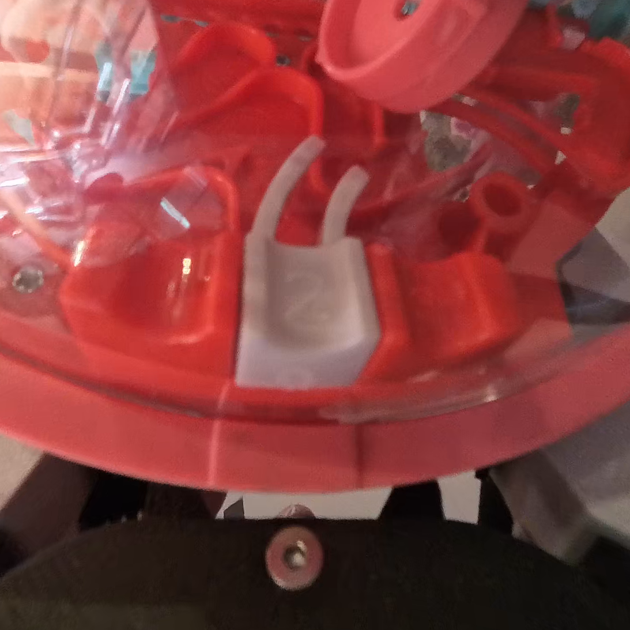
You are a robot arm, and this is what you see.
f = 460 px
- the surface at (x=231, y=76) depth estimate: 2 inches
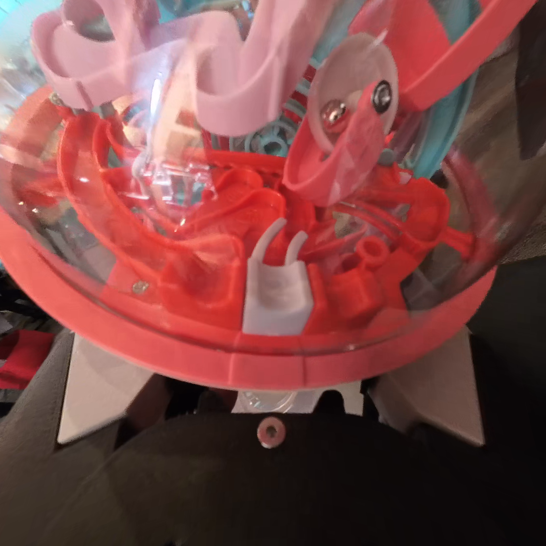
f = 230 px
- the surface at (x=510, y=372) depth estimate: 11 inches
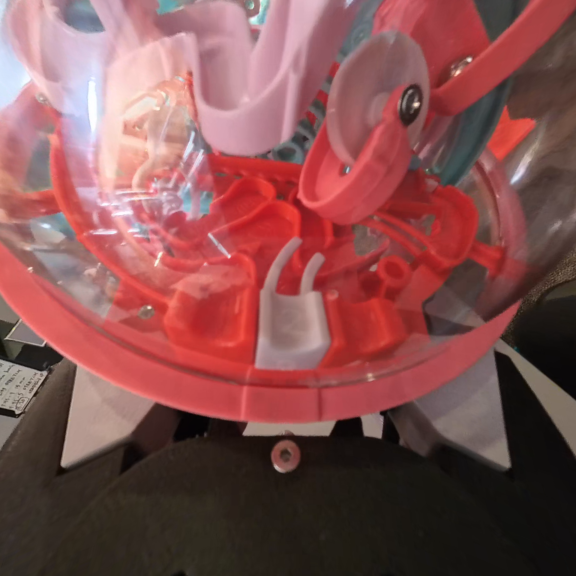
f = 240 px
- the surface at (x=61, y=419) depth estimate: 2 inches
